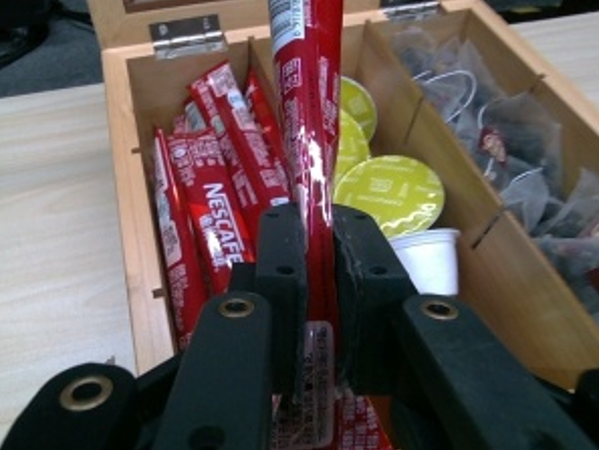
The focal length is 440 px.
Can you measure the spot at (35, 21) to the red sachet located at (307, 99), in millimetres? A rough figure will do. 1638
Can you measure the spot at (489, 142) to the box located at (126, 168), in millimetres? A rough figure will do. 171
Can you measure the spot at (172, 75) to the spot at (97, 15), in millimetres? A rough figure will do. 47
Can you measure the spot at (7, 382) to the spot at (130, 101), in millimetres? A rough figure will do. 143
How much farther off is the box located at (126, 168) than the red sachet located at (307, 99), in millimetres? A rough figure will do. 73
